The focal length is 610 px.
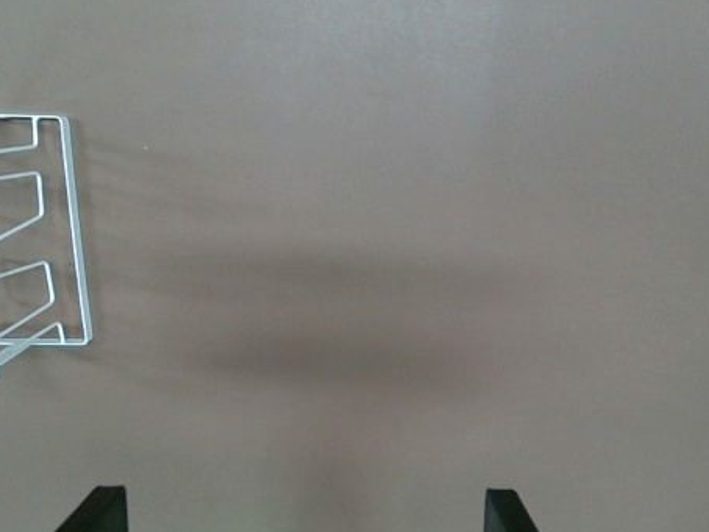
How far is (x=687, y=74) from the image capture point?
0.537 meters

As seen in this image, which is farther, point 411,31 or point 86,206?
point 86,206

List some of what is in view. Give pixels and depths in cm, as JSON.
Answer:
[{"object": "rack", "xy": [75, 234], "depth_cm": 58.8}]

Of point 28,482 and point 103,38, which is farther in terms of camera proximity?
point 28,482

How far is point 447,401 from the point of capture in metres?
0.627

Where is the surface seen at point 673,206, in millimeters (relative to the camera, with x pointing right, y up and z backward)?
(299, 56, -568)

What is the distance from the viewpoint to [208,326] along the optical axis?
2.008ft

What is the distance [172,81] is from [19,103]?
148 mm

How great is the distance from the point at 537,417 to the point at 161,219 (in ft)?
1.414

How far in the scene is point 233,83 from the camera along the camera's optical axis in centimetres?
54.9

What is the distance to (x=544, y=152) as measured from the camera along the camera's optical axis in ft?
1.832

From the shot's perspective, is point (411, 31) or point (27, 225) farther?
point (27, 225)

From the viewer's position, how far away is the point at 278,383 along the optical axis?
0.627 m

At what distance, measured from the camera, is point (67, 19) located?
538 mm

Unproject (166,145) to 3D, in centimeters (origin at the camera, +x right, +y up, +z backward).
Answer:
(-17.6, 11.3, -56.5)

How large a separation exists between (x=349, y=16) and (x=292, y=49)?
0.057 metres

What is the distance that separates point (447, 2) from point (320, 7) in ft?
0.361

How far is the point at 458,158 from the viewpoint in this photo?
562 millimetres
